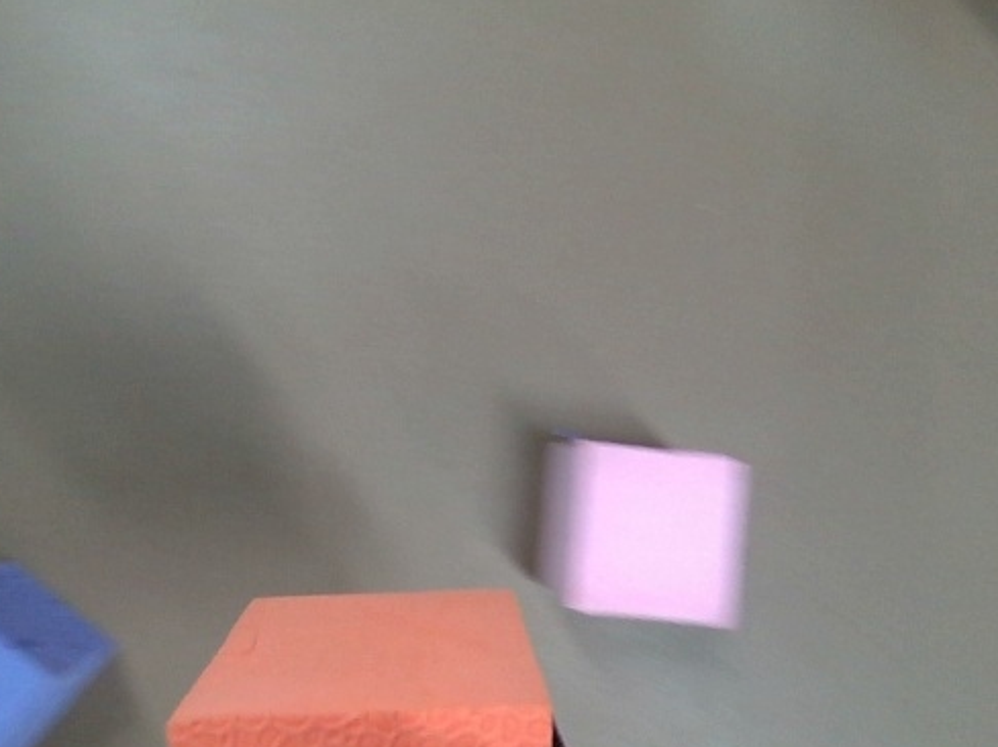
### In a depth map where nearer surfaces are rendered brighter, which of the orange block at 360,743 or the pink block at 641,535 would appear darker?
the pink block

### Sweeping across the image from its right edge, which of the pink block at 641,535 or the orange block at 360,743 would the gripper draw level with first?
the pink block

### With two side-by-side cameras at this spot, which would have the bigger pixel offset between views: the pink block at 641,535 or the orange block at 360,743?
the orange block

